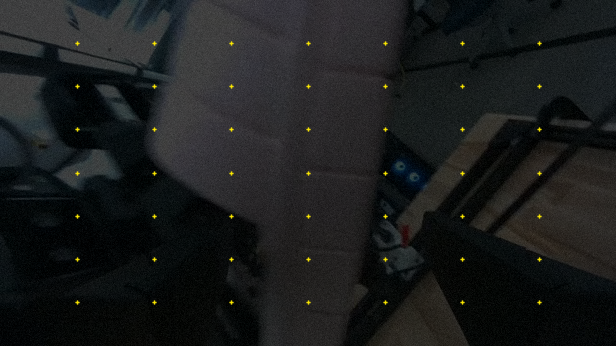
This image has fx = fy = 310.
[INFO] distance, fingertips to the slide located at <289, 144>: 41 millimetres.
